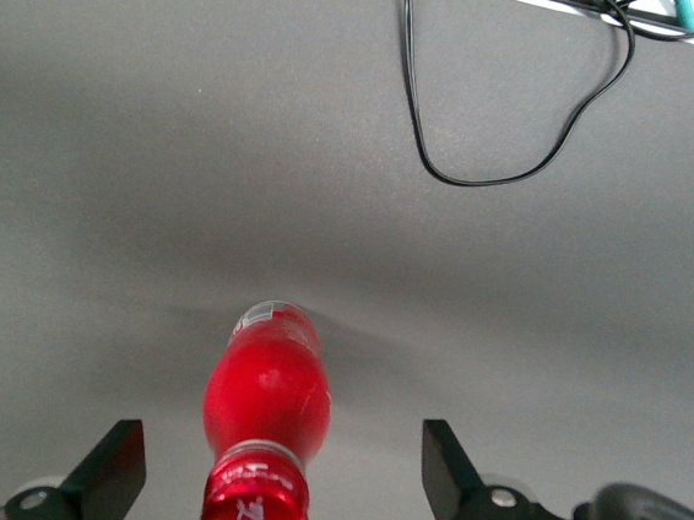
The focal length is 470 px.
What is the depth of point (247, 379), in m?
0.165
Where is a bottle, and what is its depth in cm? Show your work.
Pixel: (267, 401)
Edge pixels: (205, 430), (326, 432)
Size in the image = sqrt((326 - 205)^2 + (432 - 430)^2) = 121 px
True size: about 4.2 cm
Distance = focal length * true size / size in the image = 470 * 4.2 / 121 = 16.3 cm
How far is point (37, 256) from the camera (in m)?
0.281
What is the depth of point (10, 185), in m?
0.276
